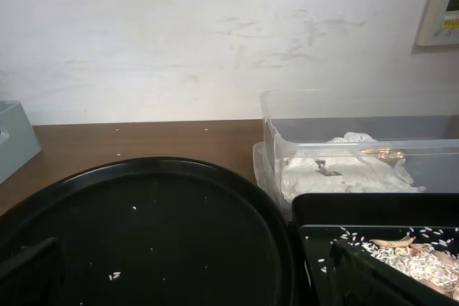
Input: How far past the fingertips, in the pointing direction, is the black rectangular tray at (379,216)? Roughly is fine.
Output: 184 millimetres
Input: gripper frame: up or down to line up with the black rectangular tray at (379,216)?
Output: down
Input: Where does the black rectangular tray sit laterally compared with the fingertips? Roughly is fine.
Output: right: 210 millimetres
